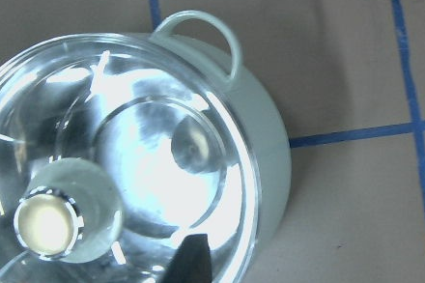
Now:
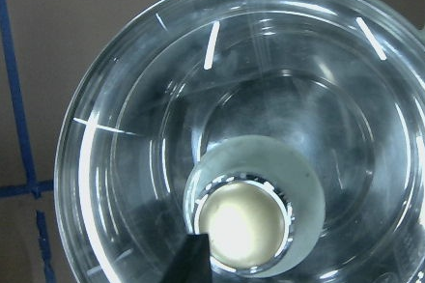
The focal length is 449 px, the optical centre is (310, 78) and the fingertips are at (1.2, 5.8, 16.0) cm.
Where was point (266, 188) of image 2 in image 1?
[66, 202]
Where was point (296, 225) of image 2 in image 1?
[89, 231]
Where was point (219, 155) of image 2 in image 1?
[47, 170]
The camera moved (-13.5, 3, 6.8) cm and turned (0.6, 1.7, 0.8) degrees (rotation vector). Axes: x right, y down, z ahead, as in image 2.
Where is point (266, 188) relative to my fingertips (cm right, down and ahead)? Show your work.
Match in image 1: (66, 202)
Lens distortion: small
With the camera's turn undone = (66, 202) rotated by (-0.6, -1.7, -0.8) degrees = (50, 213)
Shift in x = 50 - 266 = -216 px
Pixels from centre = 50 - 310 = -260 px
Depth = (focal length * move right - pixels from centre * move ahead) / shift = (449 * (-13.5) - (-260) * 6.8) / (-216) = (-6061.5 - (-1768)) / (-216) = -4293.5 / (-216) = 19.9 cm
Right of the camera = (x - centre x) * depth / focal length = (266 - 310) * 19.9 / 449 = -2.0 cm
Down from the camera = (y - centre y) * depth / focal length = (188 - 78) * 19.9 / 449 = 4.9 cm
Offset = (right, down, depth) - fingertips = (-2.0, 4.9, 19.9) - (1.2, 5.8, 16.0) = (-3.2, -0.9, 3.9) cm
Between the fingers? no
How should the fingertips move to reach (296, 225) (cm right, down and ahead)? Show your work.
Match in image 1: (89, 231)
Lens distortion: small
With the camera's turn undone = (89, 231) rotated by (-0.6, -1.7, -0.8) degrees = (74, 242)
Shift in x = 74 - 296 = -222 px
Pixels from centre = 74 - 310 = -236 px
Depth = (focal length * move right - pixels from centre * move ahead) / shift = (449 * (-13.5) - (-236) * 6.8) / (-222) = (-6061.5 - (-1604.8)) / (-222) = -4456.7 / (-222) = 20.1 cm
Right of the camera = (x - centre x) * depth / focal length = (296 - 310) * 20.1 / 449 = -0.6 cm
Down from the camera = (y - centre y) * depth / focal length = (225 - 78) * 20.1 / 449 = 6.6 cm
Offset = (right, down, depth) - fingertips = (-0.6, 6.6, 20.1) - (1.2, 5.8, 16.0) = (-1.8, 0.8, 4.1) cm
Between the fingers? no
